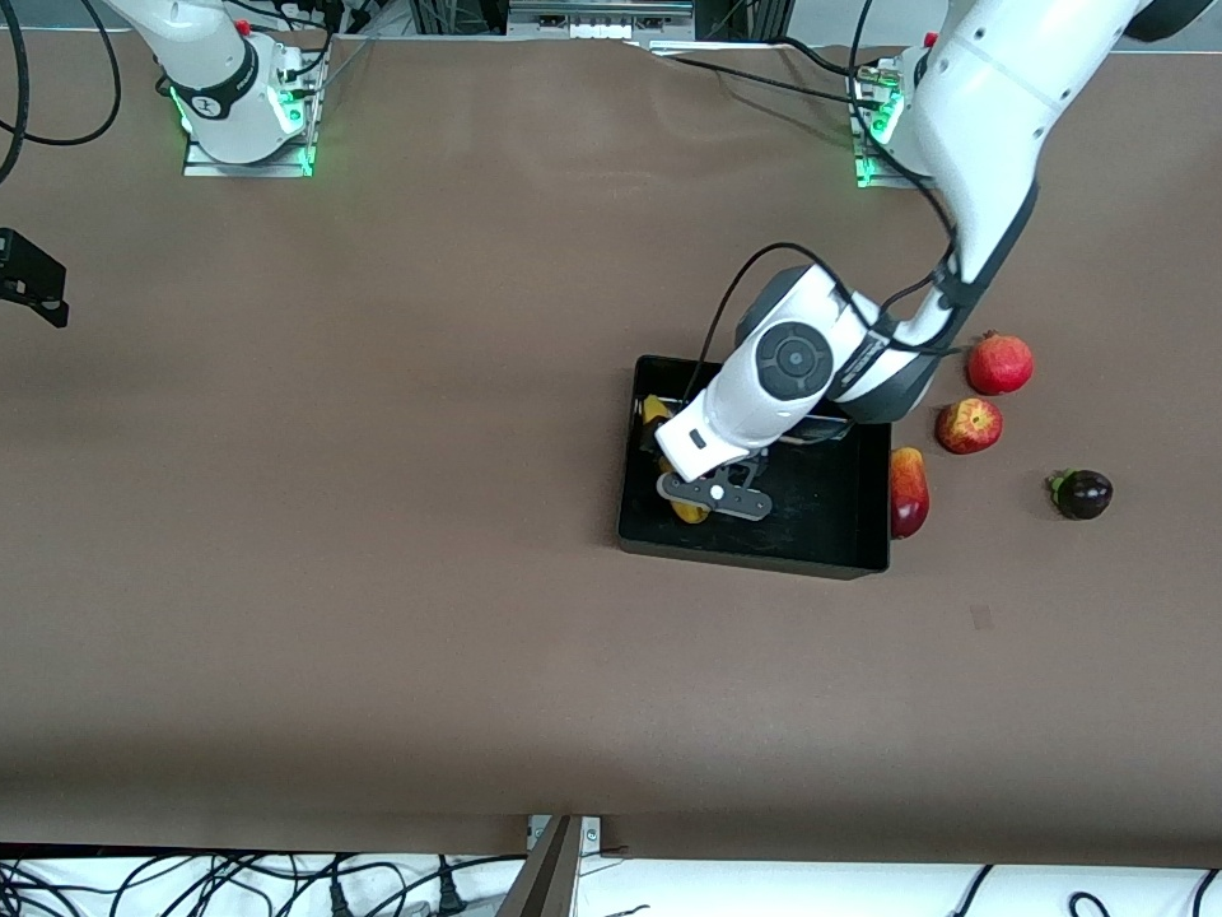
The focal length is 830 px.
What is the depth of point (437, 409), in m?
1.138
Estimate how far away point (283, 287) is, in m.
1.200
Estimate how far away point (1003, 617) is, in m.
1.045
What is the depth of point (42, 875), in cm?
95.7
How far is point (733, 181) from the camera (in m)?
1.251
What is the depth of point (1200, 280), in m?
1.195
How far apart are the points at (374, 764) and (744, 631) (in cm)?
47.7
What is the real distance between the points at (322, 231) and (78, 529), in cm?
52.9
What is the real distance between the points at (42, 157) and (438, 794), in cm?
111.6
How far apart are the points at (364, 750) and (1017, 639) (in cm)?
81.5
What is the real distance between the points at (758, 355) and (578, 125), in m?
0.718
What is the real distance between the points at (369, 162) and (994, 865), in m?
1.257
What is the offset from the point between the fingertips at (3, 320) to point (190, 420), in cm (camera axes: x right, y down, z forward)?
-6.5, 6.0, 46.1
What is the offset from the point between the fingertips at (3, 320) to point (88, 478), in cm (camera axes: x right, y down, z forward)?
-18.8, 13.7, 43.4
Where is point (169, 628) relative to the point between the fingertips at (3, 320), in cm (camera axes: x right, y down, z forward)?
-4.9, 32.4, 37.1
